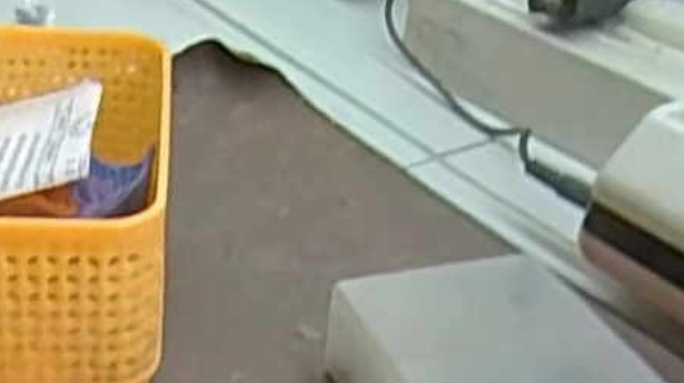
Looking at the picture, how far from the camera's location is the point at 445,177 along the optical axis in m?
0.484

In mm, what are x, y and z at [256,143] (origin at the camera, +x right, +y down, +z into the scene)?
(-36, -20, 477)

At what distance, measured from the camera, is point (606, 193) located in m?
0.389

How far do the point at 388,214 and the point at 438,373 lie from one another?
0.129 metres

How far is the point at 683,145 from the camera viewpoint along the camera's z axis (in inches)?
14.94

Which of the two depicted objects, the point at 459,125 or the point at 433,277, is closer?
the point at 433,277

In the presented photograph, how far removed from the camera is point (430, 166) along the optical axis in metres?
0.487

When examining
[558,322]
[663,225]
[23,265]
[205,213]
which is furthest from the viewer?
[205,213]

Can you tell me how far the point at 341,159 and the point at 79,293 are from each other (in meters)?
0.187

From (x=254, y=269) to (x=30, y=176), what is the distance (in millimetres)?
99

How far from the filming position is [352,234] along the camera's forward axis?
42.3 cm

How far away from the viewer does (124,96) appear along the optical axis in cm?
41.4

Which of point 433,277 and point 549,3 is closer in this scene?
point 433,277

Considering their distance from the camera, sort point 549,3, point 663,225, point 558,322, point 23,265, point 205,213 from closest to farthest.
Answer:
point 23,265 < point 558,322 < point 663,225 < point 205,213 < point 549,3

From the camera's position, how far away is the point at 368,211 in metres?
0.438

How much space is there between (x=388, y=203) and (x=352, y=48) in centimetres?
16.2

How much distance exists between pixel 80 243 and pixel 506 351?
122 millimetres

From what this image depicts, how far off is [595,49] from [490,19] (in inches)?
1.98

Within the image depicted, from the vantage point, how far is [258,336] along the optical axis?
368mm

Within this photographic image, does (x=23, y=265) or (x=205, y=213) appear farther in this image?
(x=205, y=213)

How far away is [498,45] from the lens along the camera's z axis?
0.520m

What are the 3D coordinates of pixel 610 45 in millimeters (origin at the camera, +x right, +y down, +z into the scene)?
(115, -63, 500)

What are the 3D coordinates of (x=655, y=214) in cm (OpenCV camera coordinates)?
(10.1, 0.8, 37.6)
